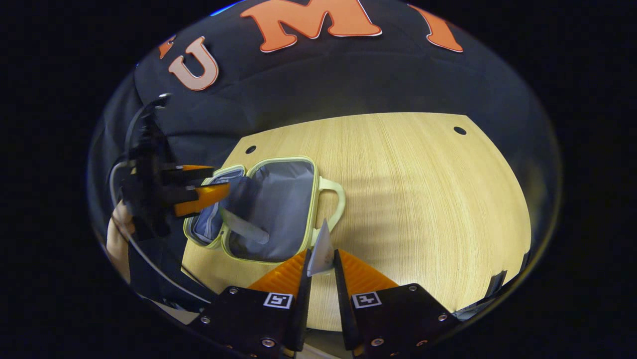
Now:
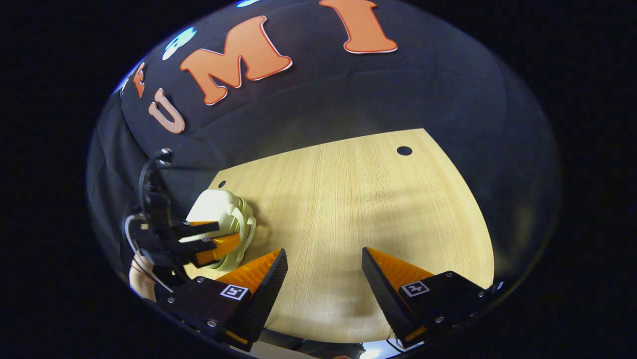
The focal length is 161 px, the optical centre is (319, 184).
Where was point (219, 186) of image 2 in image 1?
[246, 152]
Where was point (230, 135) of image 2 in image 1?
[277, 91]
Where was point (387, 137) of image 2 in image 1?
[441, 118]
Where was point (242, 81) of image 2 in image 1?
[320, 33]
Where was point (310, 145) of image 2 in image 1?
[368, 113]
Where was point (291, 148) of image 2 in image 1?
[346, 114]
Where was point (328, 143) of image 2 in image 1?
[386, 114]
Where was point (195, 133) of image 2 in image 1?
[227, 87]
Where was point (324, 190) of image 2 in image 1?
[401, 157]
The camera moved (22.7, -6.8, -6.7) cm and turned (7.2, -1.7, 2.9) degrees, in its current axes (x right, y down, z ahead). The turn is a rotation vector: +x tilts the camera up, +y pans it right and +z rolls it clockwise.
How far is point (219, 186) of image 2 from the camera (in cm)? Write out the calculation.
Match in image 1: (246, 152)
Lens distortion: too large to triangulate
Depth ≈ 71.3 cm
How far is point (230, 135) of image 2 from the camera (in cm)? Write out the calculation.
Match in image 1: (277, 91)
Lens distortion: too large to triangulate
Depth ≈ 57.6 cm
